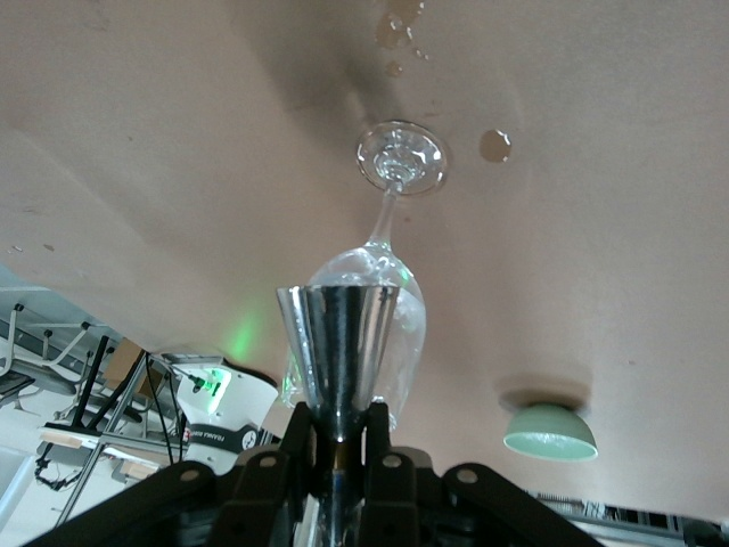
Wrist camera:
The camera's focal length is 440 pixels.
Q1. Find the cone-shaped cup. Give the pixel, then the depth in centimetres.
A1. (338, 336), 13 cm

